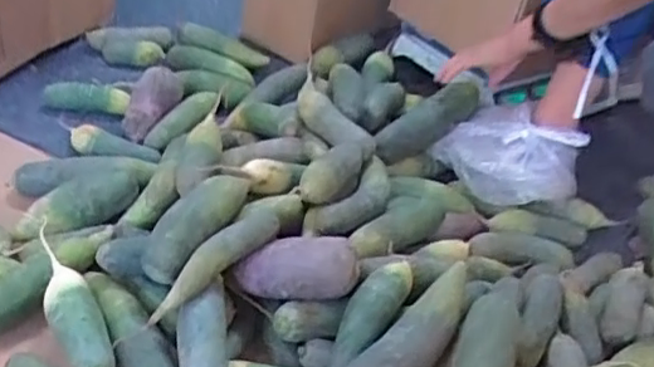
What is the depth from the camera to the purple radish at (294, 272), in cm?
94.7
